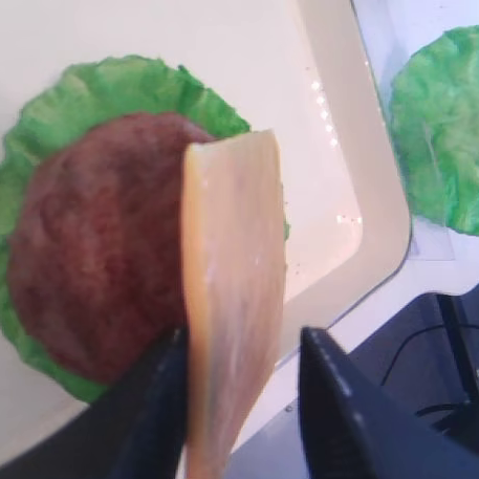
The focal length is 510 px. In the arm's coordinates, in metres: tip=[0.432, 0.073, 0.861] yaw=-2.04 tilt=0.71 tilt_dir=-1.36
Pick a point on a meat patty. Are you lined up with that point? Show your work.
Meat patty: pixel (95, 284)
Spot straight below the gripper: (165, 326)
Gap right in the picture ≈ -0.023 m
Gap up in the picture ≈ 0.014 m
Picture right, in the arm's axes = (cos(yaw), sin(yaw)) = (cos(-2.04), sin(-2.04)) = (-0.452, -0.892)
Picture up, in the arm's axes = (-sin(yaw), cos(yaw)) = (0.892, -0.452)
Move = gap right * picture right + gap up * picture up = -0.023 * (-0.452, -0.892) + 0.014 * (0.892, -0.452) = (0.023, 0.014) m
New position = tip + move = (0.432, 0.073) + (0.023, 0.014) = (0.455, 0.087) m
Length of the move = sqrt(0.023^2 + 0.014^2) = 0.027 m
Lined up (within 0.02 m)? 0.027 >= 0.02, so no
